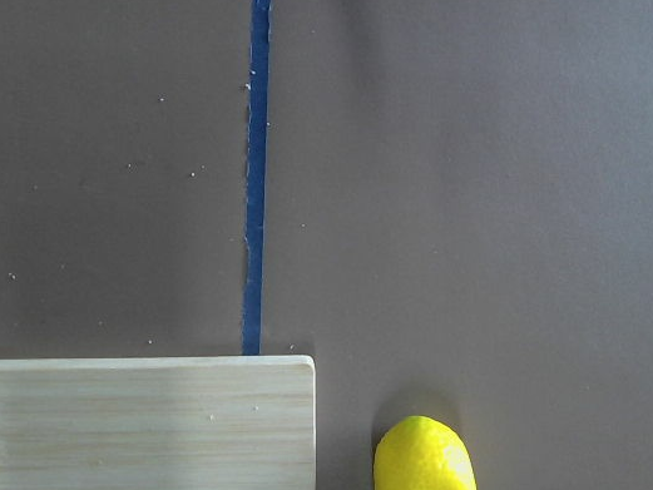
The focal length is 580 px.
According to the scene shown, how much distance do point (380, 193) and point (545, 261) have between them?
0.340ft

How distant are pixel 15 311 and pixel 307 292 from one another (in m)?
0.159

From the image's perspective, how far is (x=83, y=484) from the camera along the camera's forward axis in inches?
12.47

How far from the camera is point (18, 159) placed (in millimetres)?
311

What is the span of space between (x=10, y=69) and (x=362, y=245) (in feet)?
0.689

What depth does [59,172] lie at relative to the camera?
0.312m

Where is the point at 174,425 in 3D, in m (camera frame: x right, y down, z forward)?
(-0.081, 0.097, 0.317)

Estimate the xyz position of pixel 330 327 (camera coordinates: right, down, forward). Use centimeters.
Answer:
(0.2, 4.7, 32.8)

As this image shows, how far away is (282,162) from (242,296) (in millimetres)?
78

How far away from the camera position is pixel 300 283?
325 mm

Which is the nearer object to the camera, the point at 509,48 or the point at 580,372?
the point at 509,48

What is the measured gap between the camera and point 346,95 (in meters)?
0.314

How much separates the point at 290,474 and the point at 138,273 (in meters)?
0.138

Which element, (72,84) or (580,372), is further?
(580,372)

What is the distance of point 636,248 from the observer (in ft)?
1.090

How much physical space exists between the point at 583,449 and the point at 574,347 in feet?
0.202

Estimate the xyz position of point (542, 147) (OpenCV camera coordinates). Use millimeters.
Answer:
(122, -55, 323)

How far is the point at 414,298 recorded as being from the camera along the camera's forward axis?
0.329 m

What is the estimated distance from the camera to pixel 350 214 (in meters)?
0.322

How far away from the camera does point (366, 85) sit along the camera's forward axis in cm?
31.4
